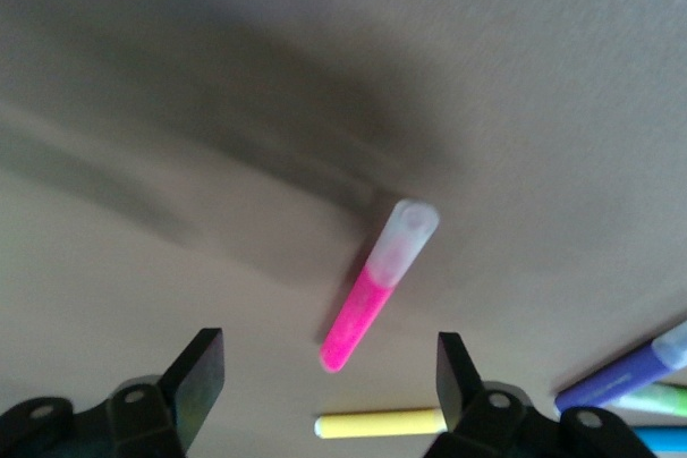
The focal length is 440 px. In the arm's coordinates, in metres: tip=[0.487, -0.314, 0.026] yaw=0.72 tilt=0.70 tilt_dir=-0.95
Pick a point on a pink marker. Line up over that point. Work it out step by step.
Pink marker: pixel (413, 222)
Going straight down, the gripper lands at: (339, 282)
Offset right in the picture: about 0.028 m
Offset up in the picture: about 0.049 m
Picture right, in the arm's axes = (cos(yaw), sin(yaw)) = (cos(0.72), sin(0.72)) = (0.752, 0.659)
Picture up, in the arm's axes = (-sin(yaw), cos(yaw)) = (-0.659, 0.752)
Move = offset right * picture right + offset up * picture up = 0.028 * (0.752, 0.659) + 0.049 * (-0.659, 0.752) = (-0.011, 0.055) m
Target = tip + move = (0.487, -0.314) + (-0.011, 0.055) = (0.476, -0.259) m
Length of the move = sqrt((-0.011)^2 + 0.055^2) = 0.056 m
Lined up already (within 0.02 m)? 0.056 >= 0.02, so no
